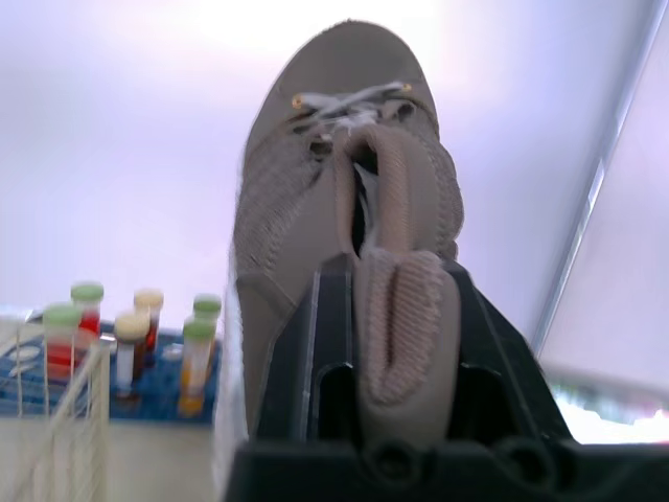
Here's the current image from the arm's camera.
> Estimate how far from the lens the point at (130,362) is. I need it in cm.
44.6 centimetres.
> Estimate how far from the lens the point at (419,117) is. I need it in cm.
13.9 centimetres.
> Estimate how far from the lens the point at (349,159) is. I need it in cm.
10.6 centimetres.
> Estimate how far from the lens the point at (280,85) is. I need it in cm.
15.3 centimetres.
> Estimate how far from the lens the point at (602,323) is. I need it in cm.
84.9 centimetres.
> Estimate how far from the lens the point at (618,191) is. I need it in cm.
78.0 centimetres.
